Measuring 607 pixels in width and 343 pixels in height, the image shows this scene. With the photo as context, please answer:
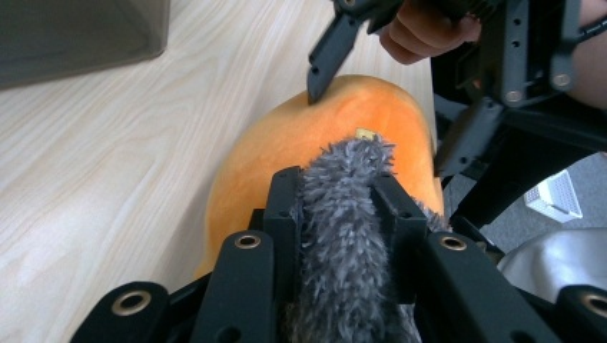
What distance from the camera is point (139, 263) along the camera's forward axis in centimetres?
17.5

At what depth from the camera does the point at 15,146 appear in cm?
19.0

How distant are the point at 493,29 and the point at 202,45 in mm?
246

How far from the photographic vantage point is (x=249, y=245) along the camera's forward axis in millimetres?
73

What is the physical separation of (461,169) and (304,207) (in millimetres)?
83

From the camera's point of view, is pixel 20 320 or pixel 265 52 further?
pixel 265 52

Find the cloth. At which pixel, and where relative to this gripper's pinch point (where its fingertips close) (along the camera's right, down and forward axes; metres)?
(344,236), offset (0.001, 0.009, -0.035)

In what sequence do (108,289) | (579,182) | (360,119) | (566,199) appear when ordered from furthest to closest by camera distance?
(579,182) → (566,199) → (108,289) → (360,119)

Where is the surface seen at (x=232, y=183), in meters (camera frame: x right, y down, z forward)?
(-0.033, 0.005, 0.144)

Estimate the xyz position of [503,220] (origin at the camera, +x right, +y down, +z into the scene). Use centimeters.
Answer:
(80.9, 19.9, 125.2)

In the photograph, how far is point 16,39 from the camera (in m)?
0.18

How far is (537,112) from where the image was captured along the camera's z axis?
311 mm

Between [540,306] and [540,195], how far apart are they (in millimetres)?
1582

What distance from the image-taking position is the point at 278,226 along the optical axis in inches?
3.02

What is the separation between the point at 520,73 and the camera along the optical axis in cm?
13.4

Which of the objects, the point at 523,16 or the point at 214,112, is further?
the point at 214,112

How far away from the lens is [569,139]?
13.38 inches

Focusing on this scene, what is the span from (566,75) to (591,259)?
296mm
